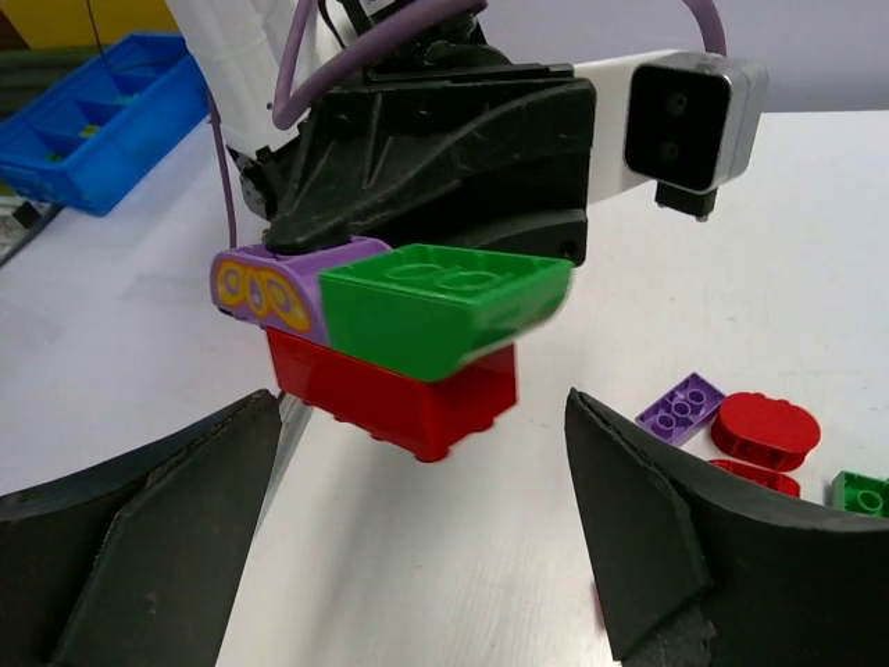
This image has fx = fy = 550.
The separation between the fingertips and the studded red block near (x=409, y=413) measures 3 cm.
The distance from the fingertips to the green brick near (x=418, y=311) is 5 cm.
